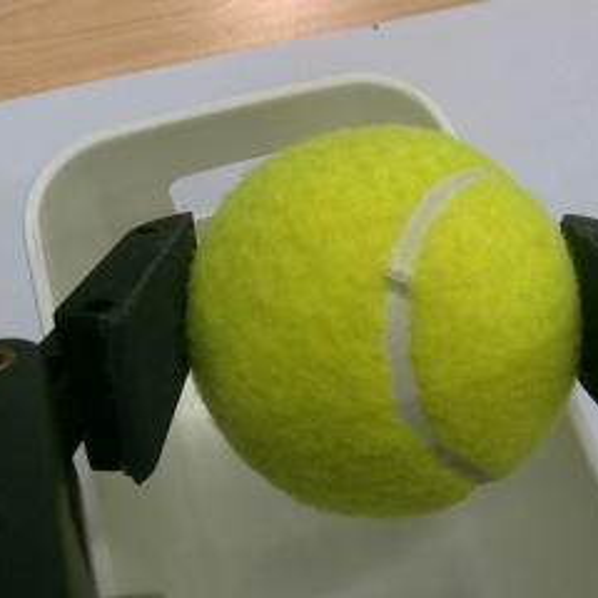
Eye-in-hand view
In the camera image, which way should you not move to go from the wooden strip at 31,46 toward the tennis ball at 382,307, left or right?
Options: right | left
left
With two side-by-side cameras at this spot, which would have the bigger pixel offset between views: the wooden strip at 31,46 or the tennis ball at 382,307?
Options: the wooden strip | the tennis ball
the tennis ball
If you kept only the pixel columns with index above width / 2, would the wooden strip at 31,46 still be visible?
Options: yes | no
no
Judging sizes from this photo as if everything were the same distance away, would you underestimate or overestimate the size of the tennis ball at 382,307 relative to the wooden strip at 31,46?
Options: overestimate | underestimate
overestimate
